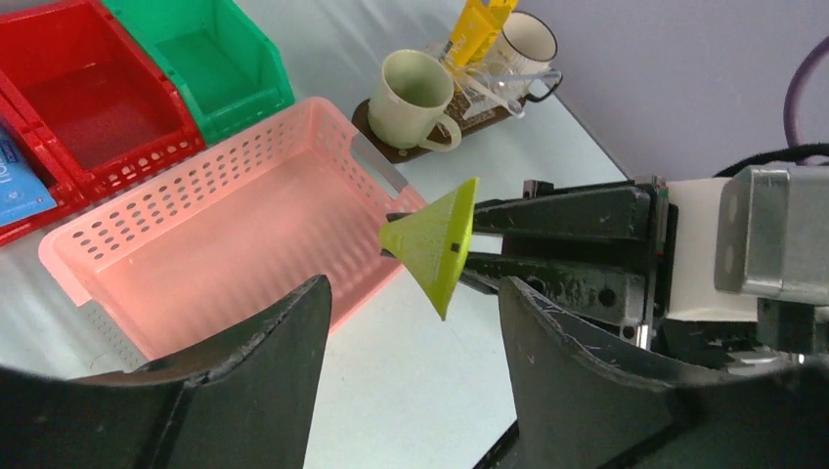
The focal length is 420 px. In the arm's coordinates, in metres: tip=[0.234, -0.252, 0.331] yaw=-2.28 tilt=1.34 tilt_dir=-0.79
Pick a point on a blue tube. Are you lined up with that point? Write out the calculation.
Blue tube: at (26, 199)
Where the gripper would land if it went straight down: (315, 387)
Offset right in the image ≈ -0.267 m
Offset up in the image ≈ 0.140 m
Image right, in the arm's axes = (cos(yaw), sin(yaw)) = (cos(-2.28), sin(-2.28)) = (-0.651, -0.759)
Image up, in the arm's axes = (-sin(yaw), cos(yaw)) = (0.759, -0.651)
Move = offset right × image right + offset up × image up = -0.267 × (-0.651, -0.759) + 0.140 × (0.759, -0.651) = (0.280, 0.112) m
Goal = tip + move = (0.234, -0.252) + (0.280, 0.112) = (0.514, -0.140) m
Distance to move = √(0.280² + 0.112²) = 0.302 m
Lined up (within 0.02 m)? 0.302 ≥ 0.02, so no
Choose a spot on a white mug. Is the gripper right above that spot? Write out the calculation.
White mug: at (415, 88)
Where the gripper would land if it went straight down: (315, 387)
Offset right in the image ≈ 0.079 m
Offset up in the image ≈ 0.349 m
Image right, in the arm's axes = (cos(yaw), sin(yaw)) = (cos(-2.28), sin(-2.28)) = (-0.651, -0.759)
Image up, in the arm's axes = (-sin(yaw), cos(yaw)) = (0.759, -0.651)
Move = offset right × image right + offset up × image up = 0.079 × (-0.651, -0.759) + 0.349 × (0.759, -0.651) = (0.213, -0.287) m
Goal = tip + move = (0.234, -0.252) + (0.213, -0.287) = (0.447, -0.539) m
Distance to move = √(0.213² + (-0.287)²) = 0.357 m
Lined up (within 0.02 m)? 0.357 ≥ 0.02, so no
